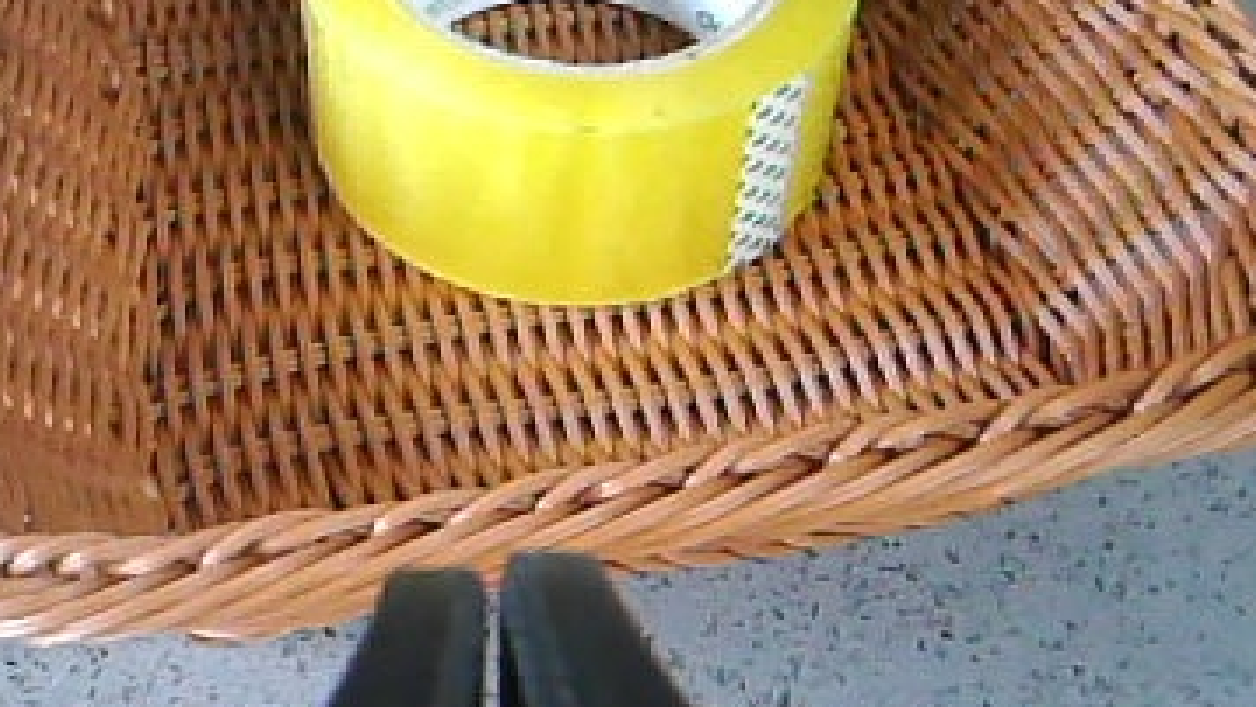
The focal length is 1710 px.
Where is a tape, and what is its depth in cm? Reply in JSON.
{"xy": [516, 173], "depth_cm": 30.6}
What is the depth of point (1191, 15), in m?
0.31
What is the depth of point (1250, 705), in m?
0.30
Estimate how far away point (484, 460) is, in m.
0.31
